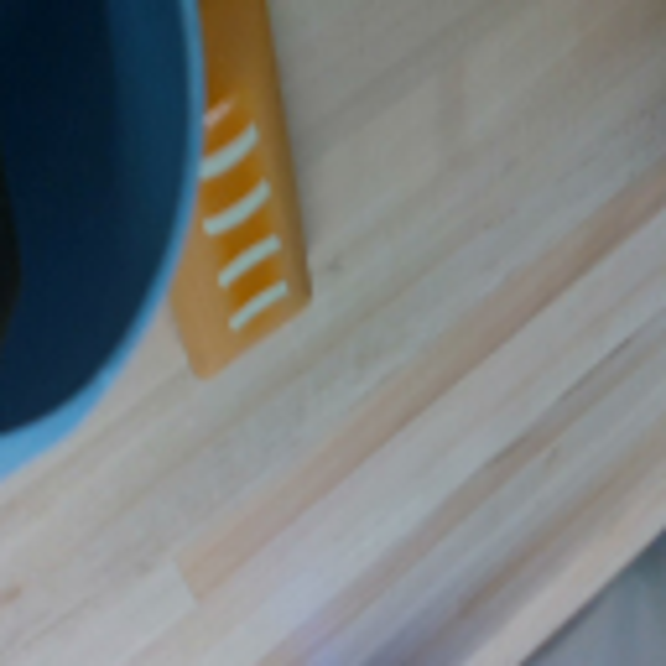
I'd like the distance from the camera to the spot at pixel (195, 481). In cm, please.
~26.8cm
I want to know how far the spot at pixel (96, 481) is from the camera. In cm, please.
~23.9cm
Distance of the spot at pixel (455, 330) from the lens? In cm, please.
~31.9cm
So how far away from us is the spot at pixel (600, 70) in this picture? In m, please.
~0.285m
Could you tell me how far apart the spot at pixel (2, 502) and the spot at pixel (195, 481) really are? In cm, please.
~7.2cm
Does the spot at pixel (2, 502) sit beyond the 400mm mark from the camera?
nope
